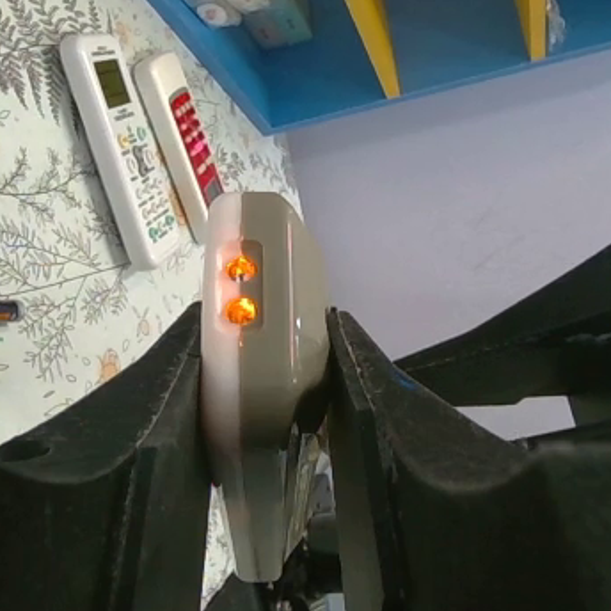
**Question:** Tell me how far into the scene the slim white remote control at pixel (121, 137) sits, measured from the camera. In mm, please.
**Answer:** approx. 378 mm

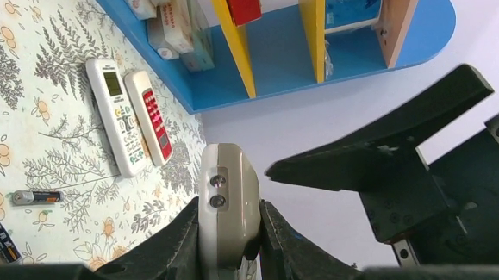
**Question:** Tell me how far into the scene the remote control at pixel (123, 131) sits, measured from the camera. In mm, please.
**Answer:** approx. 370 mm

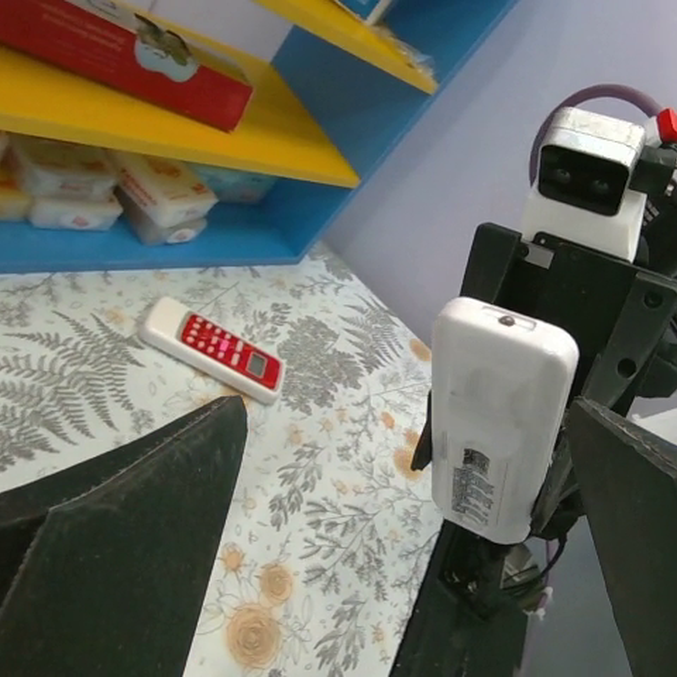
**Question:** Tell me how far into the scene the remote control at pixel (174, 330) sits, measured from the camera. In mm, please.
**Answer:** approx. 474 mm

